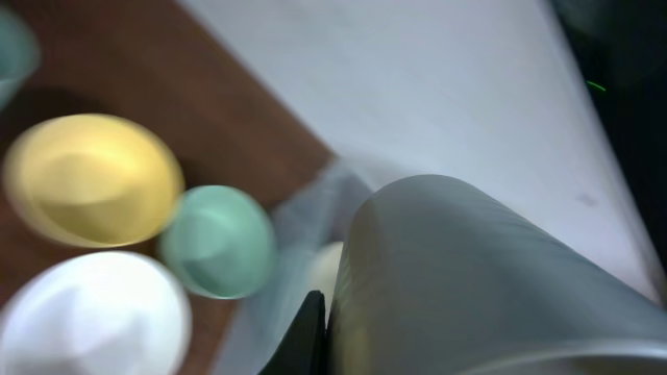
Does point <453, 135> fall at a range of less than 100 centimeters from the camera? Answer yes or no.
yes

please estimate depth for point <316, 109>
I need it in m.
The camera is 0.591 meters from point <316, 109>.

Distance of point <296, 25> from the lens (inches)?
It's roughly 19.5 inches from the lens.

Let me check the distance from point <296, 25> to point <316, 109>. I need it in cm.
It comes to 14.2 centimeters.

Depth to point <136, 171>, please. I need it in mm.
Depth: 340 millimeters.

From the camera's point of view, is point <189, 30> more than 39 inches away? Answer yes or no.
no

